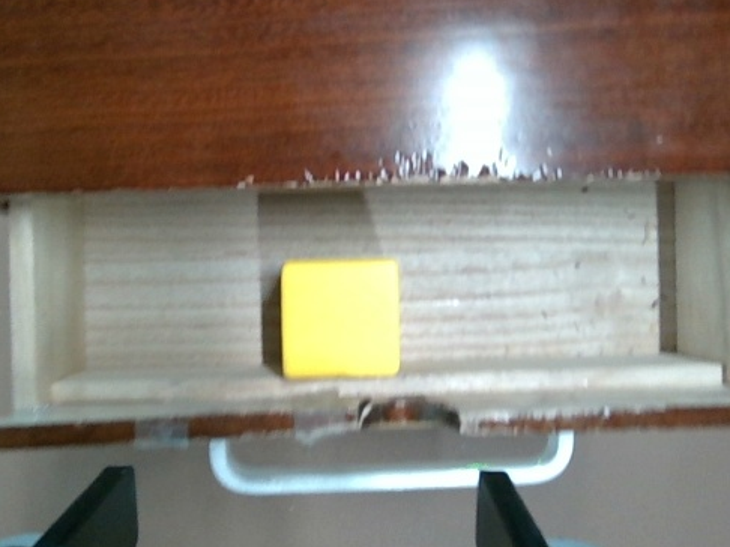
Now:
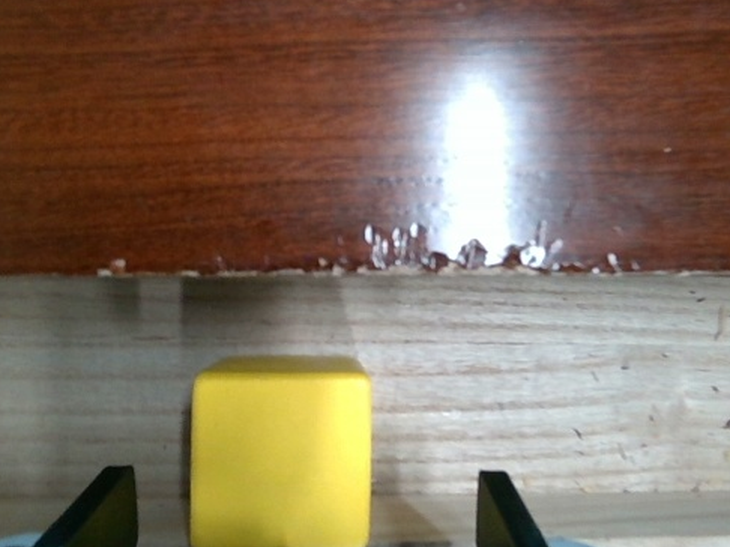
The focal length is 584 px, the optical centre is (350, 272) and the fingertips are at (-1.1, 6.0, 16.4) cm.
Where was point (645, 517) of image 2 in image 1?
[589, 364]
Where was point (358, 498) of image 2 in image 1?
[392, 342]
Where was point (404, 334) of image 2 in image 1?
[417, 245]
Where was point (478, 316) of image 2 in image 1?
[470, 231]
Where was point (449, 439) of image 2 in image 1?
[452, 320]
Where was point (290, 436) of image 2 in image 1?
[346, 302]
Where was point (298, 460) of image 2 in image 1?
[352, 317]
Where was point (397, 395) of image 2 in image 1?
[413, 289]
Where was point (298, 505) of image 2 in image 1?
[352, 347]
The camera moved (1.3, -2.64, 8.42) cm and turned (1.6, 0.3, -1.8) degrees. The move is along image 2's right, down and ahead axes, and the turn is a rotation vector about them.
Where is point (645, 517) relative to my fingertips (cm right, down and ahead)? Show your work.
Same point in image 1: (589, 364)
Lens distortion: small
With the camera's turn undone = (589, 364) rotated by (-1.6, -0.3, 1.8) degrees = (583, 388)
Disparity in y = 388 − 517 = -129 px
Pixels from centre = 388 − 272 = 116 px
Depth = (focal length × move down − pixels from centre × move ahead) ÷ disparity = (584 × (-2.64) − 116 × 8.42) ÷ (-129) = (-1541.76 − 976.72) ÷ (-129) = -2518.48 ÷ (-129) = 19.5 cm
Right of the camera ≈ 10.0 cm
Down from the camera ≈ 8.3 cm
Offset = (right, down, depth) − fingertips = (10.0, 8.3, 19.5) − (-1.1, 6.0, 16.4) = (11.1, 2.3, 3.1) cm
Would closing now pinch that exact spot? no
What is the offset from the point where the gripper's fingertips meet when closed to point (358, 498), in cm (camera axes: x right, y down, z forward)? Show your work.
Same point in image 1: (392, 342)
Lens distortion: small
With the camera's turn undone = (392, 342) rotated by (-1.6, -0.3, 1.8) degrees = (387, 360)
Disparity in y = 360 − 498 = -138 px
Pixels from centre = 360 − 272 = 88 px
Depth = (focal length × move down − pixels from centre × move ahead) ÷ disparity = (584 × (-2.64) − 88 × 8.42) ÷ (-138) = (-1541.76 − 740.96) ÷ (-138) = -2282.72 ÷ (-138) = 16.5 cm
Right of the camera = (x − centre x) × depth ÷ focal length = (358 − 350) × 16.5 ÷ 584 = 0.2 cm
Down from the camera = (y − centre y) × depth ÷ focal length = (498 − 272) × 16.5 ÷ 584 = 6.4 cm
Offset = (right, down, depth) − fingertips = (0.2, 6.4, 16.5) − (-1.1, 6.0, 16.4) = (1.3, 0.4, 0.1) cm
Would closing now pinch that exact spot? yes
